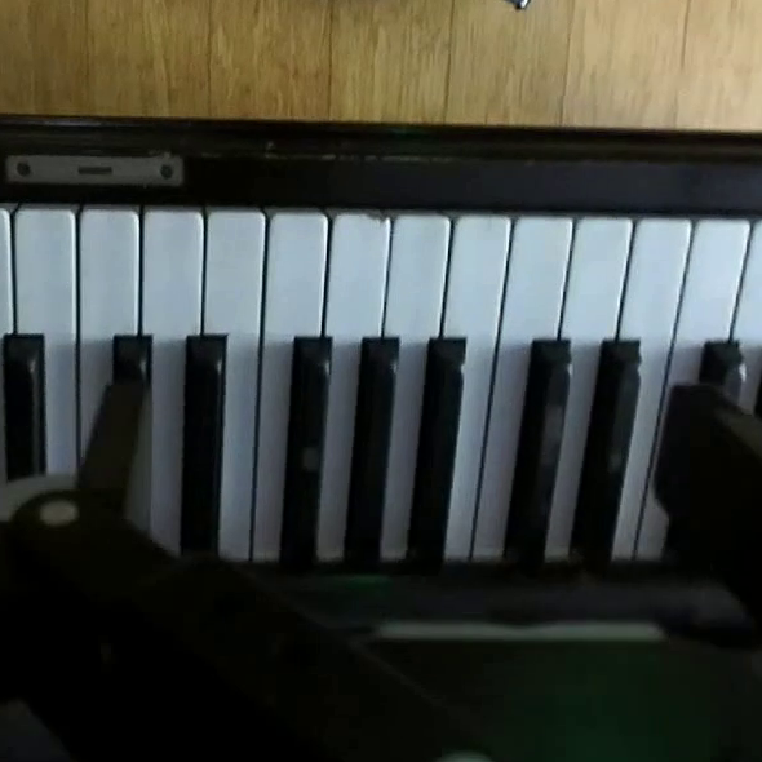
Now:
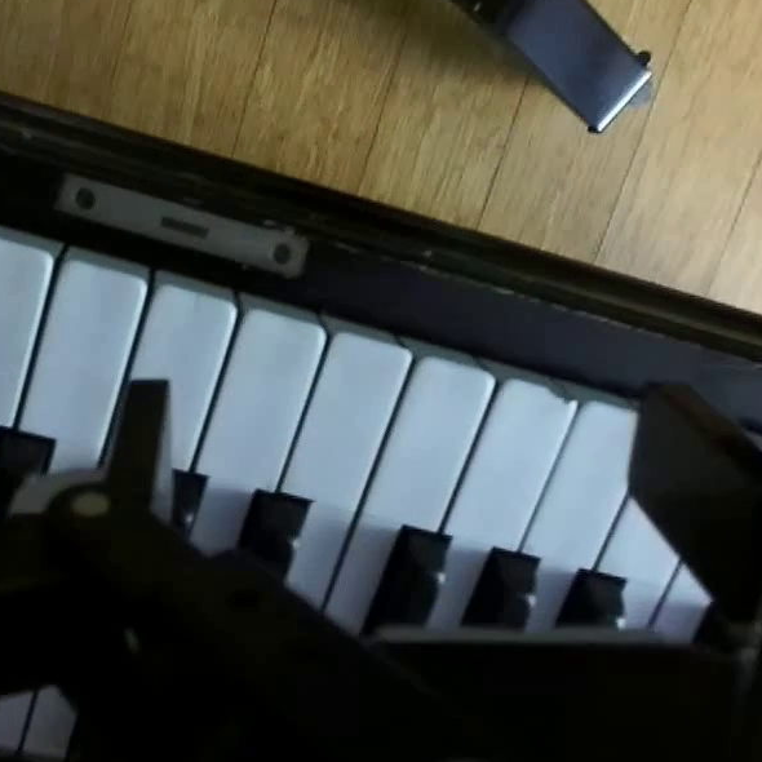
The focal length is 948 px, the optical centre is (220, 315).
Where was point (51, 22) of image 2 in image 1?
[22, 44]
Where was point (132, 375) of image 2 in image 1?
[82, 277]
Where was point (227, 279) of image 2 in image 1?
[135, 198]
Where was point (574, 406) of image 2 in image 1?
[390, 222]
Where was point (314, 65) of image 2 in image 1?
[260, 18]
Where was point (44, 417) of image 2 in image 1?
[32, 321]
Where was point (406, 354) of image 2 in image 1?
[262, 217]
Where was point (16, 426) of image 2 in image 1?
[15, 332]
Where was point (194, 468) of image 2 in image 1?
[142, 331]
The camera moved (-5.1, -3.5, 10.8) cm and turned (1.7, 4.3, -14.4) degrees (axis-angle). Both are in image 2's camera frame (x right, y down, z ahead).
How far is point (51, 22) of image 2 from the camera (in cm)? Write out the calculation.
Match in image 1: (22, 44)
Lens distortion: small
Without the rotation = (22, 44) rotated by (-1.7, -4.3, 14.4) degrees = (21, 20)
Disparity in x = 21 - 51 = -30 px
Pixels from centre = 21 - 220 = -199 px
Depth = (focal length · move right - pixels from centre · move ahead) / disparity = (948 · (-5.1) - (-199) · 10.8) / (-30) = (-4834.8 - (-2149.2)) / (-30) = -2685.6 / (-30) = 89.5 cm
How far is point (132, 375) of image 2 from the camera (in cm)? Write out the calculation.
Match in image 1: (82, 277)
Lens distortion: small
Without the rotation = (82, 277) rotated by (-1.7, -4.3, 14.4) degrees = (20, 262)
Disparity in y = 262 - 375 = -113 px
Pixels from centre = 262 - 315 = -53 px
Depth = (focal length · move down - pixels from centre · move ahead) / disparity = (948 · (-3.5) - (-53) · 10.8) / (-113) = (-3318 - (-572.4)) / (-113) = -2745.6 / (-113) = 24.3 cm
